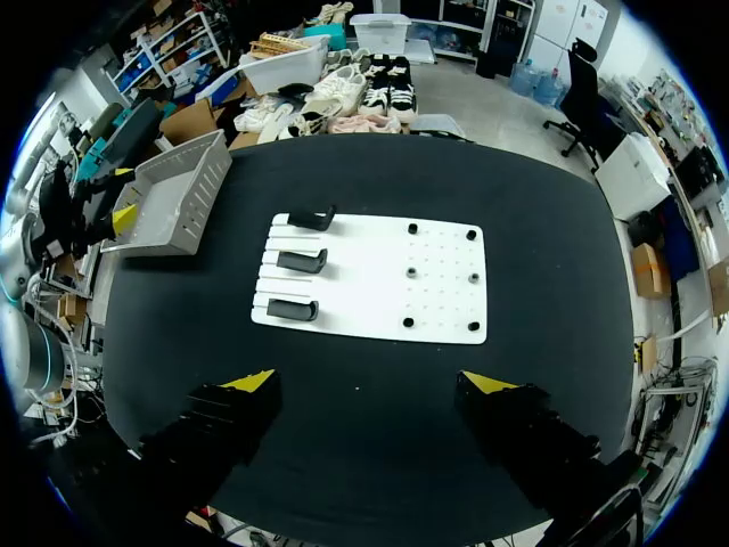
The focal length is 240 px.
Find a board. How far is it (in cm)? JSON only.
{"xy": [444, 291], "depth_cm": 28.2}
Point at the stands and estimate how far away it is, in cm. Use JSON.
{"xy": [302, 260], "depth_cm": 27.5}
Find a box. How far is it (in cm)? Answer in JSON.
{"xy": [172, 194], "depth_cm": 38.4}
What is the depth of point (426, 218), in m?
0.320
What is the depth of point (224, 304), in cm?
30.3
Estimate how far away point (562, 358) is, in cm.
25.4
